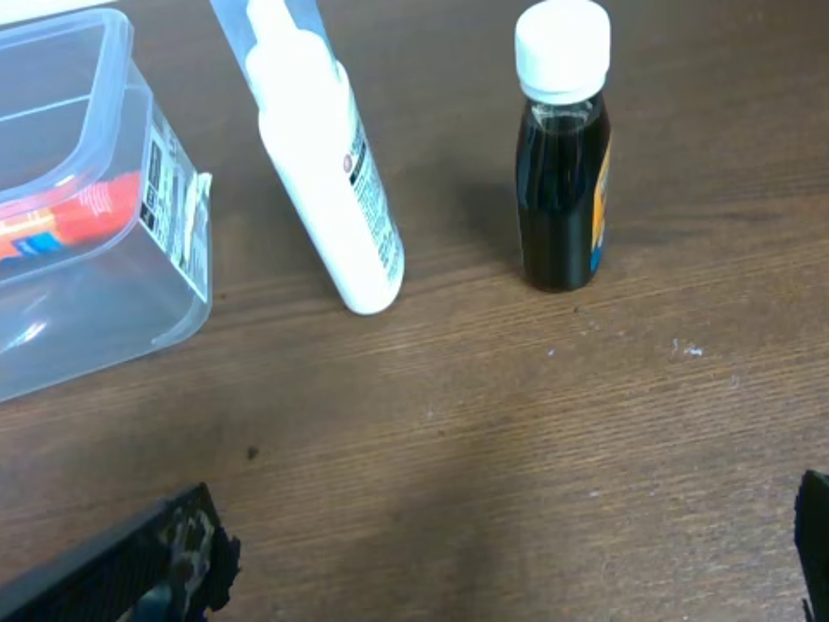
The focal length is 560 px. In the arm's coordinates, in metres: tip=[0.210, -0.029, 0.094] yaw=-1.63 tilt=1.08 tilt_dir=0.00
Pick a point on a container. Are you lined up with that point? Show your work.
Container: at (71, 190)
Where the gripper would land if lowered straight down: (521, 614)
Gap right in the image ≈ -0.137 m
Gap up in the image ≈ 0.109 m
Image right, in the arm's axes = (cos(yaw), sin(yaw)) = (cos(-1.63), sin(-1.63)) = (-0.059, -0.998)
Image up, in the arm's axes = (-sin(yaw), cos(yaw)) = (0.998, -0.059)
Move = gap right * image right + gap up * image up = -0.137 * (-0.059, -0.998) + 0.109 * (0.998, -0.059) = (0.117, 0.130) m
Target = tip + move = (0.210, -0.029) + (0.117, 0.130) = (0.327, 0.101) m
Length of the move = sqrt(0.117^2 + 0.130^2) = 0.175 m
Lined up (within 0.02 m)? 0.175 >= 0.02, so no
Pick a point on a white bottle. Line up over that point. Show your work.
White bottle: at (310, 123)
Where the gripper would land if lowered straight down: (521, 614)
Gap right in the image ≈ -0.059 m
Gap up in the image ≈ 0.129 m
Image right, in the arm's axes = (cos(yaw), sin(yaw)) = (cos(-1.63), sin(-1.63)) = (-0.059, -0.998)
Image up, in the arm's axes = (-sin(yaw), cos(yaw)) = (0.998, -0.059)
Move = gap right * image right + gap up * image up = -0.059 * (-0.059, -0.998) + 0.129 * (0.998, -0.059) = (0.132, 0.051) m
Target = tip + move = (0.210, -0.029) + (0.132, 0.051) = (0.342, 0.022) m
Length of the move = sqrt(0.132^2 + 0.051^2) = 0.142 m
Lined up already (within 0.02 m)? 0.142 >= 0.02, so no
